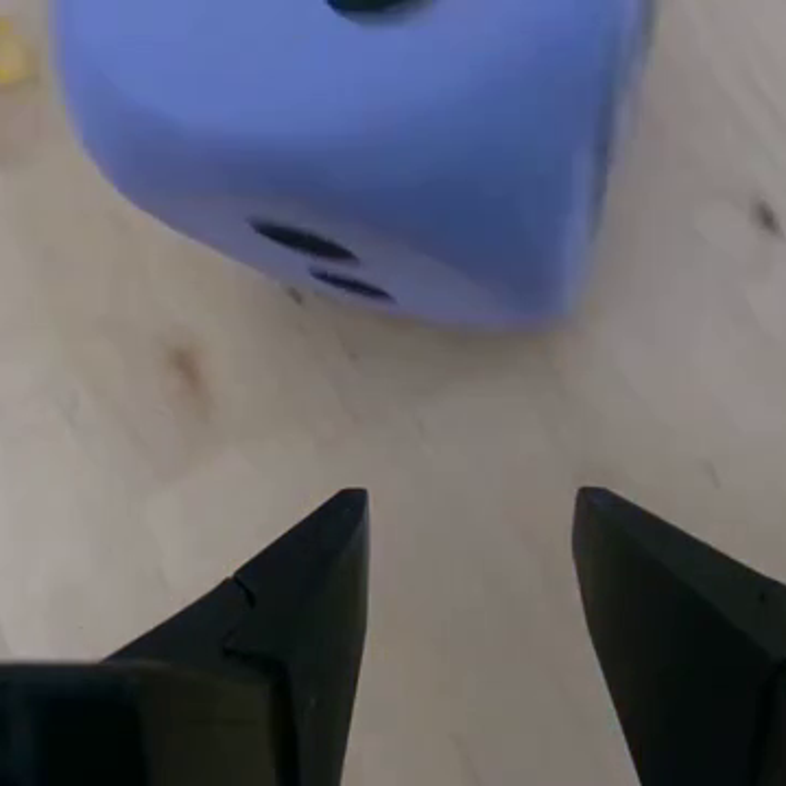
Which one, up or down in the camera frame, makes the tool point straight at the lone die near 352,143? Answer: up
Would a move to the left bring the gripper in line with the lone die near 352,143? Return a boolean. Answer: true
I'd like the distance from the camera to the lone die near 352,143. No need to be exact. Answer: 8cm
